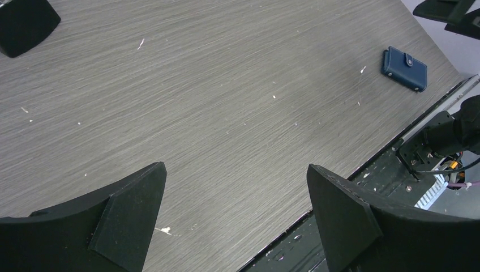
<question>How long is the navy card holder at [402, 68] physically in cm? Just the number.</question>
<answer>11.3</answer>
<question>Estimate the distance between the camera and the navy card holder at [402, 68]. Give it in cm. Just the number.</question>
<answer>53.7</answer>
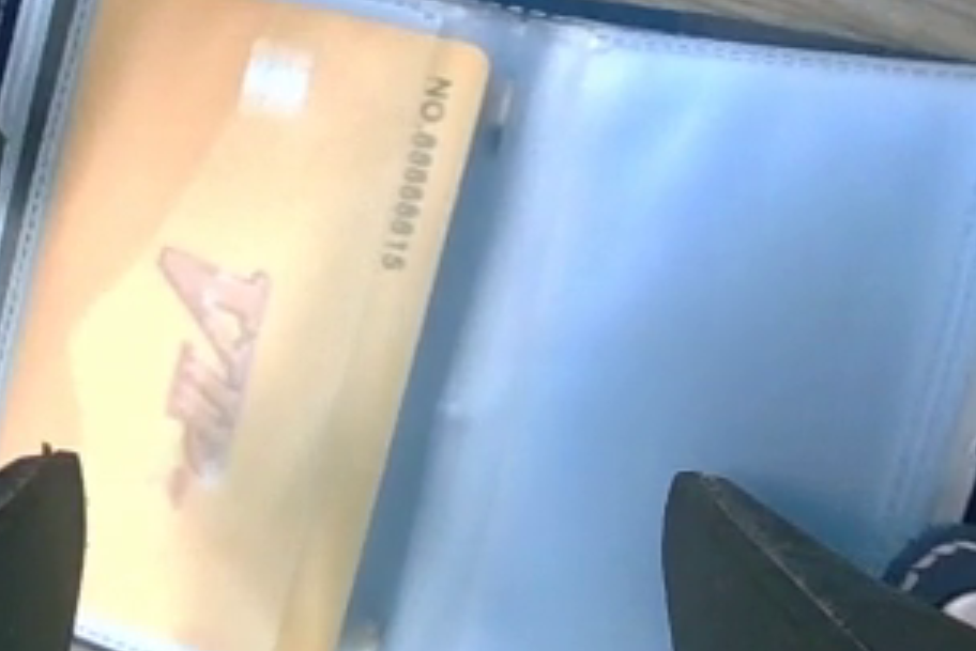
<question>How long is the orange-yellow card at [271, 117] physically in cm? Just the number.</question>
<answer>8.5</answer>
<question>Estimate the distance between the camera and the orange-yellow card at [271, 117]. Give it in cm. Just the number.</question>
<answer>17.7</answer>
